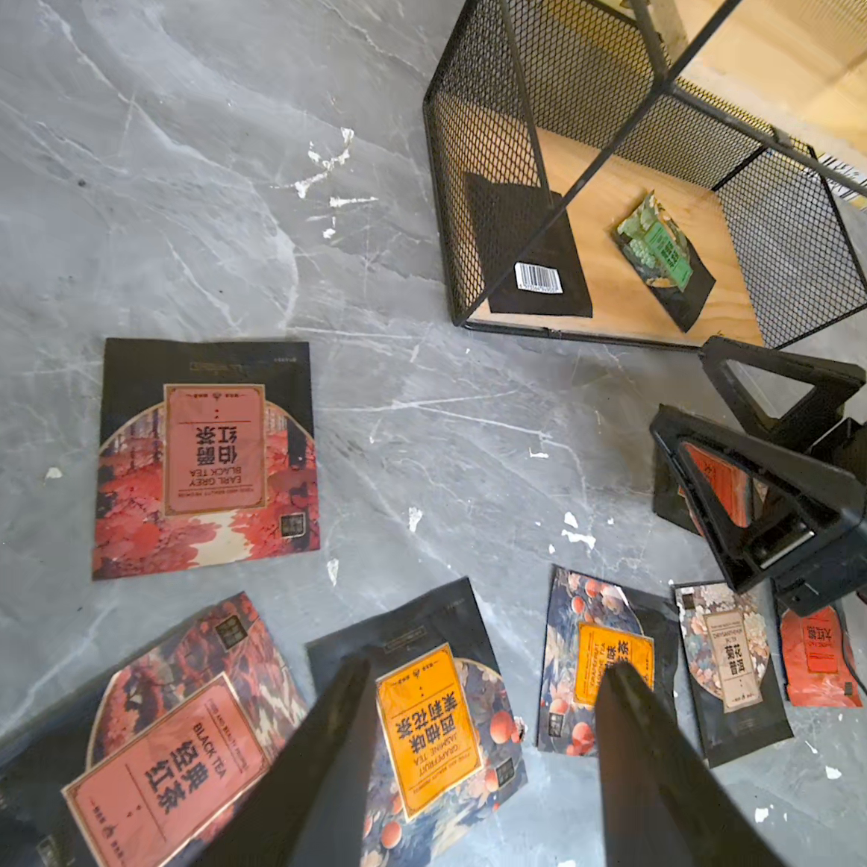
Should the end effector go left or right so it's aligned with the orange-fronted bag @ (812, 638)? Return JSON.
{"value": "right"}

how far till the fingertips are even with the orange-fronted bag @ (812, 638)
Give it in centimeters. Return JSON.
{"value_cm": 18}

